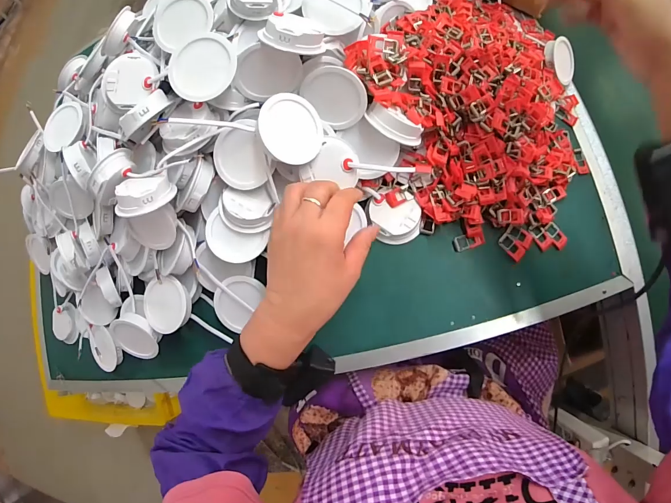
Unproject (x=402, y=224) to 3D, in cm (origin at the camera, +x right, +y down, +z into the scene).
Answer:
(7.5, -3.1, 39.8)

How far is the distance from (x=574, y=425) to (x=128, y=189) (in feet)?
2.657

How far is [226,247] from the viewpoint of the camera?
1.255 feet

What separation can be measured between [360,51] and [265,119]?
0.133 meters

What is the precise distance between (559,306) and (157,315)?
49.6cm

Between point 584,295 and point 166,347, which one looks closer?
point 584,295

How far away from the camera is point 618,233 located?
36.7 cm

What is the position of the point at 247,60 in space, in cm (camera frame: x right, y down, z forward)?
(-9.2, -19.0, 31.6)

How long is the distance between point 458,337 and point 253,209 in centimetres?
27.0

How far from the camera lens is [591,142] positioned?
39.2cm

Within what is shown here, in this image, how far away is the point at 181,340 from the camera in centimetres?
43.6

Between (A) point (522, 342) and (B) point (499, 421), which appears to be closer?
(B) point (499, 421)

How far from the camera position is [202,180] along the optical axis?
0.364 meters

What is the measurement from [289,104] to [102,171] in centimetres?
21.2

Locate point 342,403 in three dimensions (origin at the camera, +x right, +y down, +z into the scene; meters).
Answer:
(0.007, 0.196, 0.433)

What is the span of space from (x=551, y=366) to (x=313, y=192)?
0.444 meters

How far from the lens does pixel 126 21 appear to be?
31.6cm

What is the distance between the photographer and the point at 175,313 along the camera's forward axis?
1.293ft

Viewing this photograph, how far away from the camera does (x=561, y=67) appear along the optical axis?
37.5 cm

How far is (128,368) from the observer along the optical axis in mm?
449

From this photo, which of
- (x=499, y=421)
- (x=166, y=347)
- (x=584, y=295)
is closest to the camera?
(x=499, y=421)

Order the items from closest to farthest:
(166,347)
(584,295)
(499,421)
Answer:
(499,421)
(584,295)
(166,347)

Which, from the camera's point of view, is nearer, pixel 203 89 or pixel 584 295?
pixel 203 89
